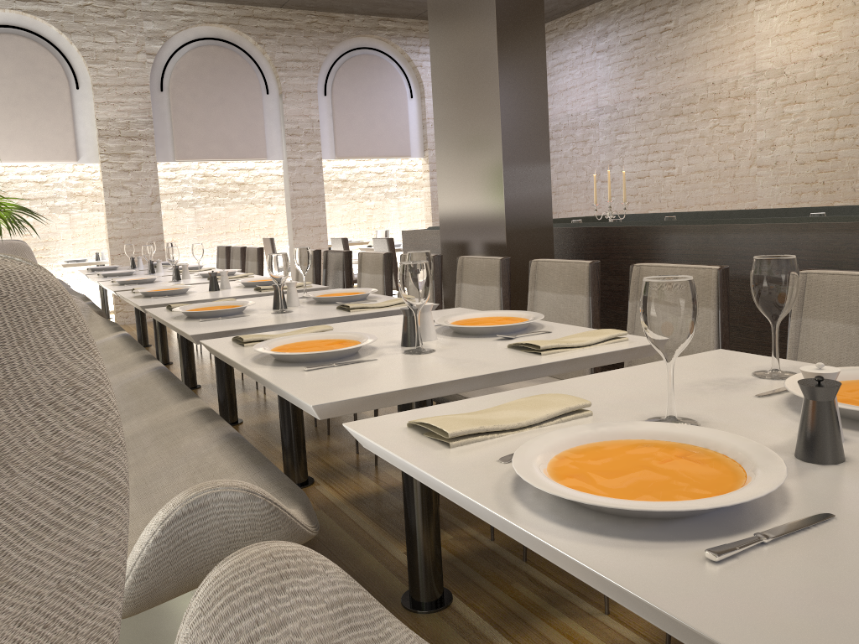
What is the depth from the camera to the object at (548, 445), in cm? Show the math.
Edges: (513, 467), (785, 467)
Real size parallel to the image plane: about 33.6 cm
Size in pixels = 785 - 513 = 272 px
Focal length: about 740 px
Distance from the camera = focal length * real size / size in pixels = 740 * 33.6 / 272 = 91.4 cm
